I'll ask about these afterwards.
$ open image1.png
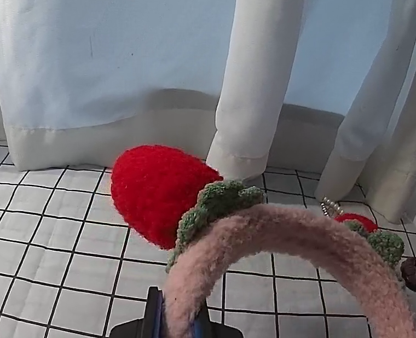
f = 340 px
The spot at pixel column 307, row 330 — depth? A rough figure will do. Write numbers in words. two hundred fifty-five millimetres
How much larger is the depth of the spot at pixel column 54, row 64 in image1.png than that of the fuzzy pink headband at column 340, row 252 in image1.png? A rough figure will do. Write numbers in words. one hundred twenty-five millimetres
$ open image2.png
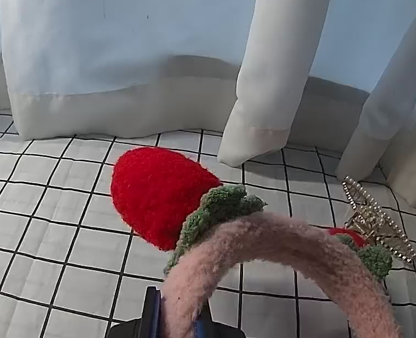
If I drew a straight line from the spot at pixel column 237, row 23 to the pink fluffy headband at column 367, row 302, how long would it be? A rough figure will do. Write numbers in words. two hundred seventy-four millimetres
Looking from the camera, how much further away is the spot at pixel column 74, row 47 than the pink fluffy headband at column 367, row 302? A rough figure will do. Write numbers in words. one hundred thirty millimetres
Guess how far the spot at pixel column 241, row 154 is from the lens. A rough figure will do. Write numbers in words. three hundred twenty-six millimetres
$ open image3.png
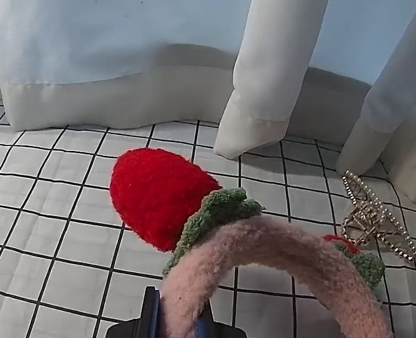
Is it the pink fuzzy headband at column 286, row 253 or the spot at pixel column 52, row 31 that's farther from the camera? the spot at pixel column 52, row 31
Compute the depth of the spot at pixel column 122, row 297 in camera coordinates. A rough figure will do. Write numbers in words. two hundred twenty millimetres
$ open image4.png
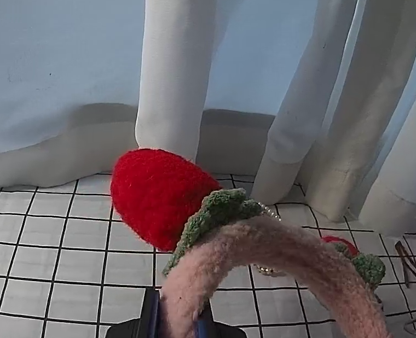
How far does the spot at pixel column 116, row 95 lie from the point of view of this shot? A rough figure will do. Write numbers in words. three hundred forty-six millimetres
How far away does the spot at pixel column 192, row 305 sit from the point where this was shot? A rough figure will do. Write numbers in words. one hundred two millimetres
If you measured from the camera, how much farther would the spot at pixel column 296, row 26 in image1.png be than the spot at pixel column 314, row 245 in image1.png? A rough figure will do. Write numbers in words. ninety-four millimetres
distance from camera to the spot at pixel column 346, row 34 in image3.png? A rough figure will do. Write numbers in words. three hundred four millimetres
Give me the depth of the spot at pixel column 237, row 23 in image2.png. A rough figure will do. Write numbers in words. three hundred thirteen millimetres
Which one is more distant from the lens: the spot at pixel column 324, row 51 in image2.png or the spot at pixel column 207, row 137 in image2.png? the spot at pixel column 207, row 137 in image2.png
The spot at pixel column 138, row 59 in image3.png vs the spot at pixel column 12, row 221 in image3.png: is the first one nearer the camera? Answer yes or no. no
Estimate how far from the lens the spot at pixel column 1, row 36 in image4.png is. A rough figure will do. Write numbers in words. two hundred thirty-two millimetres
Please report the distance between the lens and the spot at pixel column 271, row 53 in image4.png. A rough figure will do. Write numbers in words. three hundred thirty-seven millimetres
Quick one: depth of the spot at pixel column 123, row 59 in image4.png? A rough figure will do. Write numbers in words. three hundred eighteen millimetres
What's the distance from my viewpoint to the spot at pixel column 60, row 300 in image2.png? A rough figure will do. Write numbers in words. two hundred nineteen millimetres
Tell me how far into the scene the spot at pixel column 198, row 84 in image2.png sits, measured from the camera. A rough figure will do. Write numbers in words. three hundred fifty-six millimetres
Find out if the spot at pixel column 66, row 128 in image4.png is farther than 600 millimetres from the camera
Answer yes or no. no
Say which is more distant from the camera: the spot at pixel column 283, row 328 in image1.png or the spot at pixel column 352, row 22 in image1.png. the spot at pixel column 352, row 22 in image1.png
